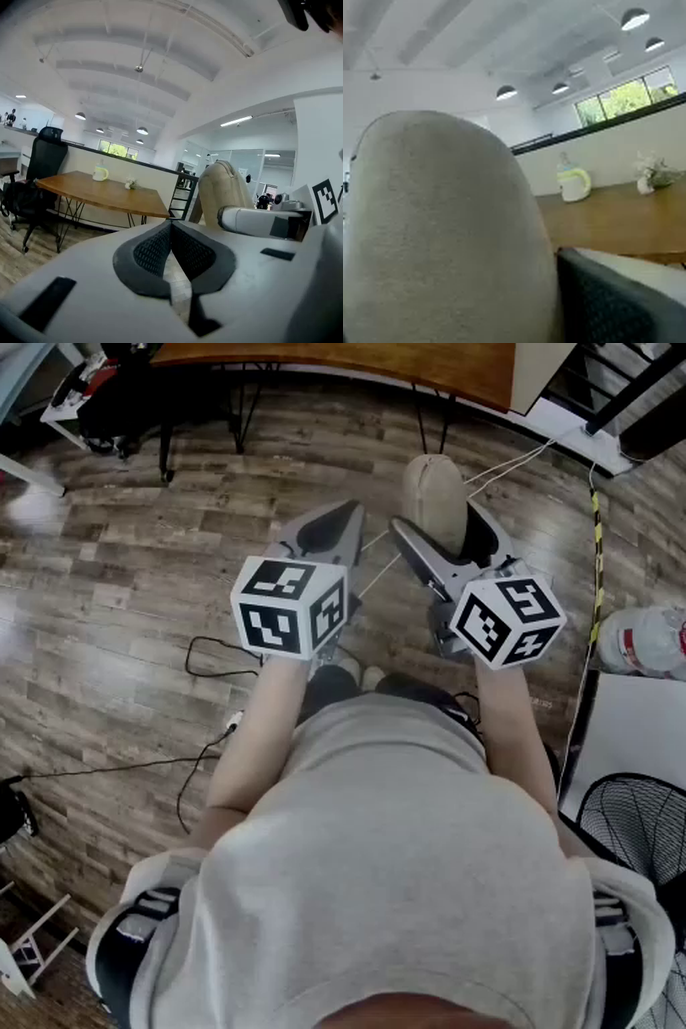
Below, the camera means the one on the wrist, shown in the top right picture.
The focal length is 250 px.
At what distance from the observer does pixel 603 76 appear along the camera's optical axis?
20.012ft

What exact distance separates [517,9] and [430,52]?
1.975 meters

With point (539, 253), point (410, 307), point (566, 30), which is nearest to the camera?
point (410, 307)

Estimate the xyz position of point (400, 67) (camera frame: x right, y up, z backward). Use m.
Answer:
(-2.356, 2.167, -4.617)

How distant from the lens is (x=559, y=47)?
5.744 metres

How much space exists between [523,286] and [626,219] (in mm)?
760

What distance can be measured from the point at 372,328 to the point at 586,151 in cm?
123.4

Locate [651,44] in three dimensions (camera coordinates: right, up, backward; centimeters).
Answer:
(333.7, 279.1, -529.6)

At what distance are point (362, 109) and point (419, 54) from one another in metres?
1.608

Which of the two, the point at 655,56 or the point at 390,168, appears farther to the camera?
the point at 655,56

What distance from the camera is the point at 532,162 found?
1435mm

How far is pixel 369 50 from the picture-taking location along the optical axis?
3.553 m

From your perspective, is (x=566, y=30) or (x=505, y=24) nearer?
(x=505, y=24)

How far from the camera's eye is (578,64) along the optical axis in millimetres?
6359

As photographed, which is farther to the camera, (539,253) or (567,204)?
(567,204)

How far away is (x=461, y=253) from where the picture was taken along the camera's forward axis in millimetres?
85

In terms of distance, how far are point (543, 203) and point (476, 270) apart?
3.948ft

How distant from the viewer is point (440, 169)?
0.092m

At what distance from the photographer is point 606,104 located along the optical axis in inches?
245.83

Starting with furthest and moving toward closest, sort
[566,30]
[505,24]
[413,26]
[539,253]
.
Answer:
[566,30]
[505,24]
[413,26]
[539,253]

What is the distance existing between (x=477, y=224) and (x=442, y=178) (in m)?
0.021

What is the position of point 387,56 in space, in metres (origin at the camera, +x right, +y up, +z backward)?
(-2.410, 2.209, -4.090)

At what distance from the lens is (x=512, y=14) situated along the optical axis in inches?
166.70
